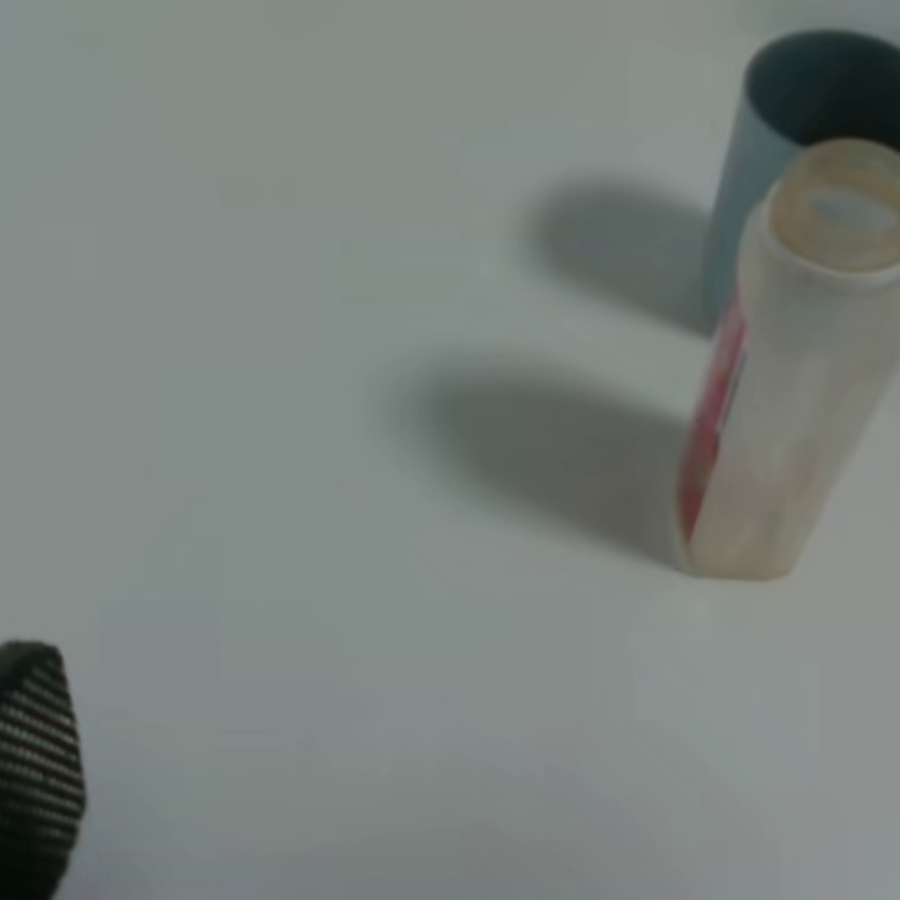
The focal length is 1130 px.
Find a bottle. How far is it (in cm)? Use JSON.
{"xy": [810, 329], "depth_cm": 30.9}
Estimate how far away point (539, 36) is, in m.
0.573
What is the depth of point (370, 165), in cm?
50.9
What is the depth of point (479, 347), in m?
0.449
